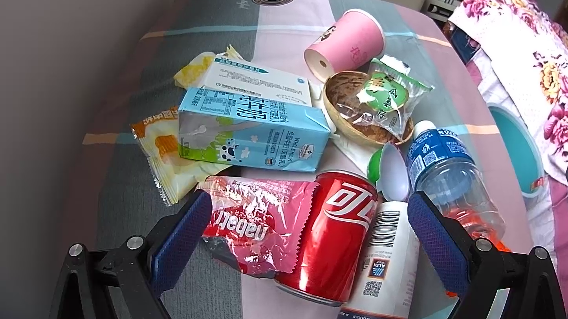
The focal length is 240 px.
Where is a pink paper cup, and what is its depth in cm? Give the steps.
Position in the image: (350, 44)
Opposite edges: (331, 26), (358, 67)
Size in the image = √((358 - 331)² + (67 - 26)²) = 49 px
Actual size ≈ 5.4 cm
Depth = focal length × actual size / size in the image = 240 × 5.4 / 49 = 26.4 cm
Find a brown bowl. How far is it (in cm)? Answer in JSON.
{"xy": [339, 91], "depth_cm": 24.3}
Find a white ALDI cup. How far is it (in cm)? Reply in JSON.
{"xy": [385, 268], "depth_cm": 13.7}
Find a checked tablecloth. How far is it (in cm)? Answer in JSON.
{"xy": [275, 25], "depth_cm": 31.5}
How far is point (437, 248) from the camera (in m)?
0.07
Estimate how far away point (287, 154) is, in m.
0.18
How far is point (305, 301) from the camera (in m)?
0.15
